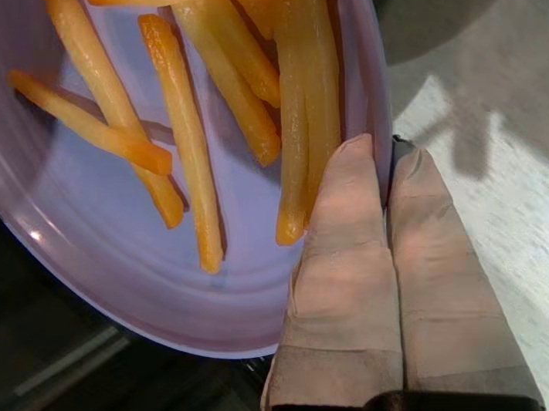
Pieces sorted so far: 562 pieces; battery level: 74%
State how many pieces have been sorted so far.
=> 562 pieces have been sorted so far.
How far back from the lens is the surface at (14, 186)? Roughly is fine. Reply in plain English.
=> The photo places the surface at (14, 186) at a depth of 20 centimeters.
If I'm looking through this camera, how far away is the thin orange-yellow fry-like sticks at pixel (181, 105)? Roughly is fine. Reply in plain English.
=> The scene depth at the thin orange-yellow fry-like sticks at pixel (181, 105) is 16 centimeters.
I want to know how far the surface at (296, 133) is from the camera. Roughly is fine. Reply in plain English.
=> Measured from the camera, the surface at (296, 133) is 13 centimeters away.
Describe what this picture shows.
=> A gripper with two pale fingers is at the edge of a light purple plate holding several orange-yellow fry-like sticks.
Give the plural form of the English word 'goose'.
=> Geese
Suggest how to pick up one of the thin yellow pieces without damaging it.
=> Grip it gently near the middle.
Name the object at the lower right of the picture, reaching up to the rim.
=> It is a gripper with two pale, tape-like covered fingers.
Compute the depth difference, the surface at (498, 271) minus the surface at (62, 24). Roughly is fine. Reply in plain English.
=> The offset in depth of the surface at (498, 271) relative to the surface at (62, 24) is 6 centimeters.
